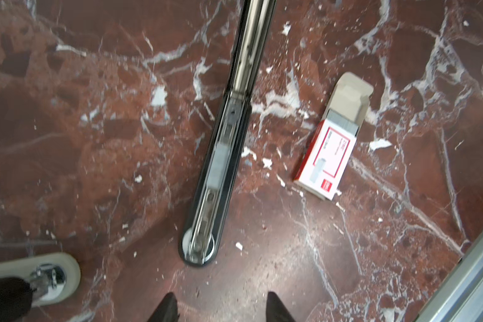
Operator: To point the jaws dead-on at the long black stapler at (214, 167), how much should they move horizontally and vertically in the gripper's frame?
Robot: Left by 0.4 cm, up by 2.3 cm.
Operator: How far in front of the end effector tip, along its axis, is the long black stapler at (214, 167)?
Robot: Approximately 10.0 cm.
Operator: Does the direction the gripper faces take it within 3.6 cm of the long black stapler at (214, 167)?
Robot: Yes.
